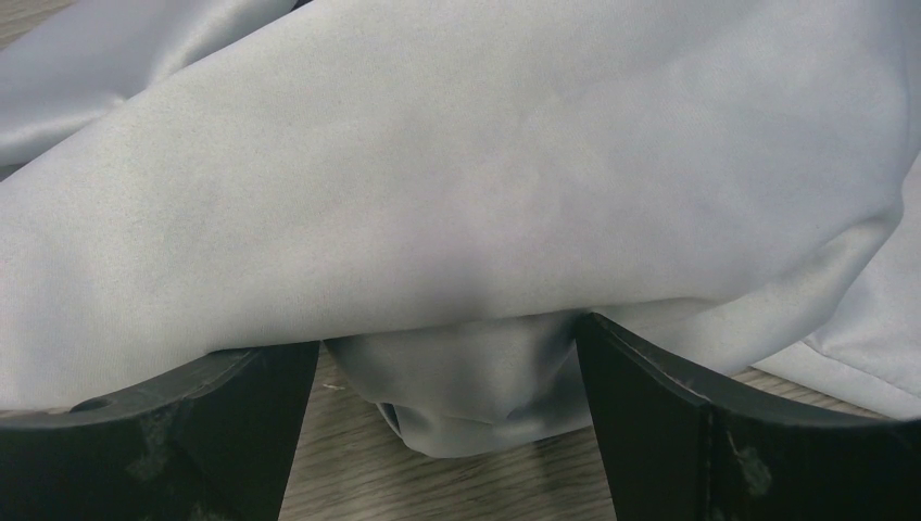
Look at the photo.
[request] Am I, at my fingertips, closer than 1 inch to the pillowcase near (468,185)?
[reply] no
